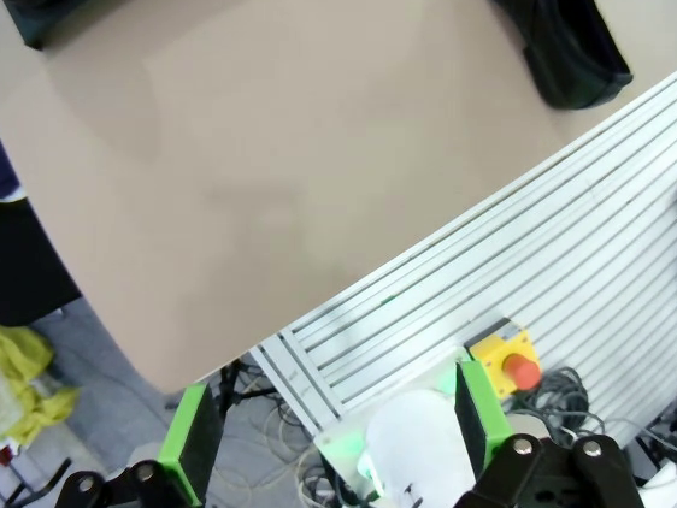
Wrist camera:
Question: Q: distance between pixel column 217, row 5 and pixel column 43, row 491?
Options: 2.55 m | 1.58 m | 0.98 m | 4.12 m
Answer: 1.58 m

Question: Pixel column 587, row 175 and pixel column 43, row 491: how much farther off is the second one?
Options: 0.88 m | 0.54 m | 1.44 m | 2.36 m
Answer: 0.54 m

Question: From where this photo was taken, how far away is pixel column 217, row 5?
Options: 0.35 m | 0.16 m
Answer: 0.35 m

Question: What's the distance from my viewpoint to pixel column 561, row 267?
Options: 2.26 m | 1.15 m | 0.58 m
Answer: 0.58 m

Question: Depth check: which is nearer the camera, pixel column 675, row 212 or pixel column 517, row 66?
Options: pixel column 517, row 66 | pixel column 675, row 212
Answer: pixel column 517, row 66

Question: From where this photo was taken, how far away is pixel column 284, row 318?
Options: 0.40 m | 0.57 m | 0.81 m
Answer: 0.40 m

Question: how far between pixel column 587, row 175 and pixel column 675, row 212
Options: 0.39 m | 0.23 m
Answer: 0.23 m

